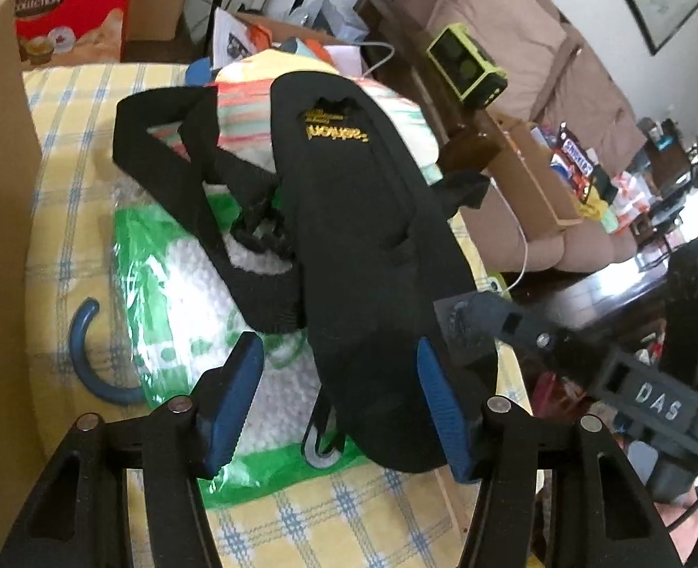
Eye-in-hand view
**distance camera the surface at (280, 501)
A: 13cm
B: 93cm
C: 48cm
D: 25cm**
A: 13cm

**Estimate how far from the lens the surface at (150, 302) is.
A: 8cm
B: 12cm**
B: 12cm

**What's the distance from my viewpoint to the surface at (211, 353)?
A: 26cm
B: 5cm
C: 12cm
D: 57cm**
C: 12cm

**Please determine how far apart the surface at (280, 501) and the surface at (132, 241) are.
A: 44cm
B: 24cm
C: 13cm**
C: 13cm

